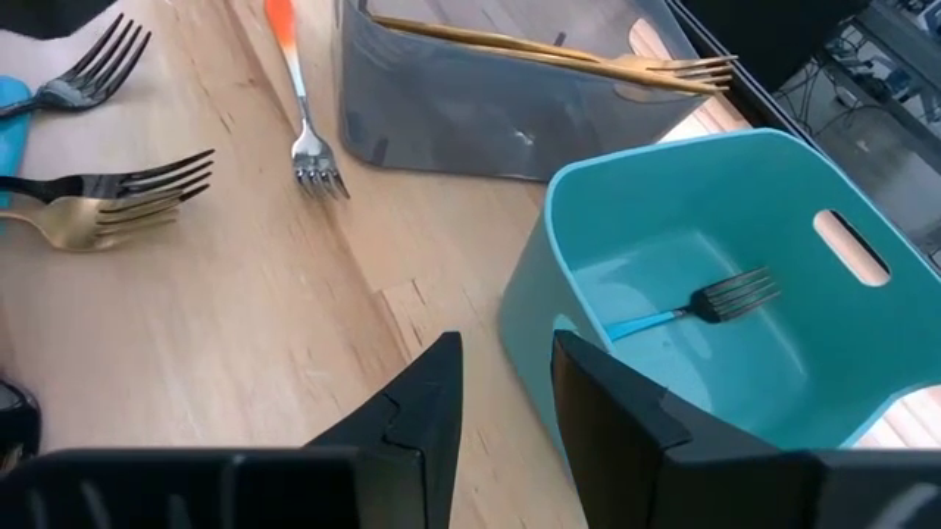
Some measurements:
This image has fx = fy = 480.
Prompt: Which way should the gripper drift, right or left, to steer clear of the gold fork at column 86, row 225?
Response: right

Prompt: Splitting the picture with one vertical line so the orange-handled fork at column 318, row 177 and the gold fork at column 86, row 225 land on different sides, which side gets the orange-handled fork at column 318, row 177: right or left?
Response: right

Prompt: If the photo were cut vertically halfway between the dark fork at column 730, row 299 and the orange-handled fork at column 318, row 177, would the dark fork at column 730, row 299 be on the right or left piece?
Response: right

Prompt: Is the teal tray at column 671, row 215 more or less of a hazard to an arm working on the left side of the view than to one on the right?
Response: less

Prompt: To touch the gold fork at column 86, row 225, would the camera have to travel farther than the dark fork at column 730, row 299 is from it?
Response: no

